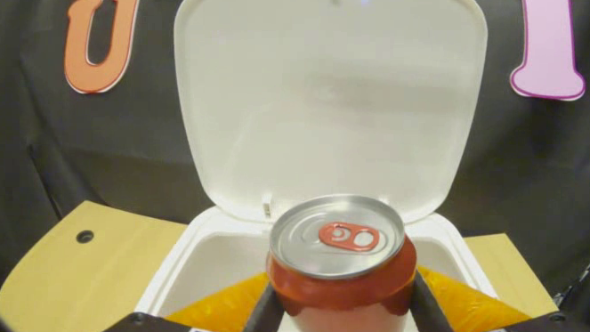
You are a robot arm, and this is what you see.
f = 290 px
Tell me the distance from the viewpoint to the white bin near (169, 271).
171 mm
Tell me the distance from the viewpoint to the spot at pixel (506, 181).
432 mm
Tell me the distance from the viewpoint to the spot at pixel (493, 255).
467 mm
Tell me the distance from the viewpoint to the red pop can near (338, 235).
116 mm
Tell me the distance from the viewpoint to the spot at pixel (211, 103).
174 mm
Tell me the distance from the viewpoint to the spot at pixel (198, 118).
181 mm
